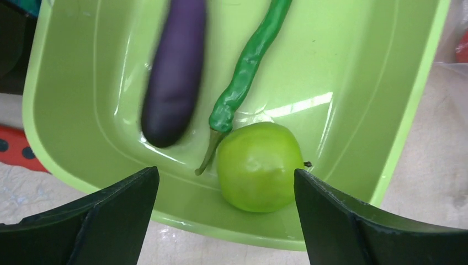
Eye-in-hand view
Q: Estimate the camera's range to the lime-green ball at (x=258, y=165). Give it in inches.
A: 7
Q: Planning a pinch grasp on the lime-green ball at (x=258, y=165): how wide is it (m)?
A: 0.07
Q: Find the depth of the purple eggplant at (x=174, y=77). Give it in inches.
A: 8
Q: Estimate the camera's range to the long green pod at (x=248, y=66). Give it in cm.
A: 23
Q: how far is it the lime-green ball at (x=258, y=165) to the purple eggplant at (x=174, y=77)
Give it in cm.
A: 10
